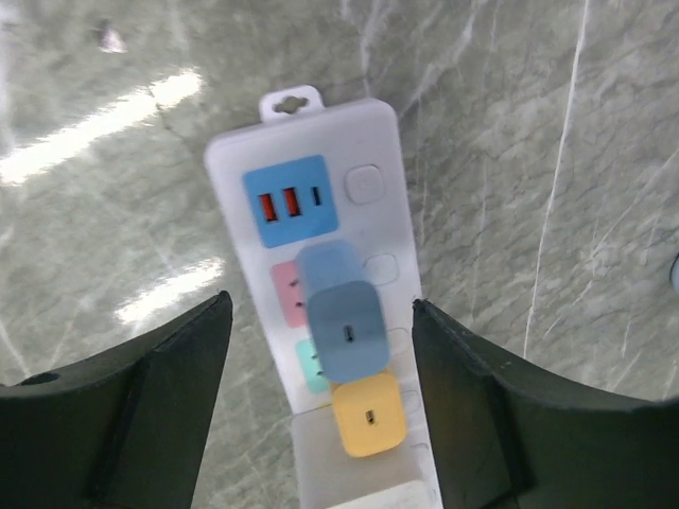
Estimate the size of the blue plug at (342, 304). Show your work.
Real span ≈ 5.8 cm
Edge pixels: (328, 242), (359, 378)
Span in pixels = sqrt((359 - 328)^2 + (378 - 242)^2) = 139 px
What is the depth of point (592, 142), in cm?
21.9
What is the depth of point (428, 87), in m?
0.194
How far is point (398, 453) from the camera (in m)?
0.177
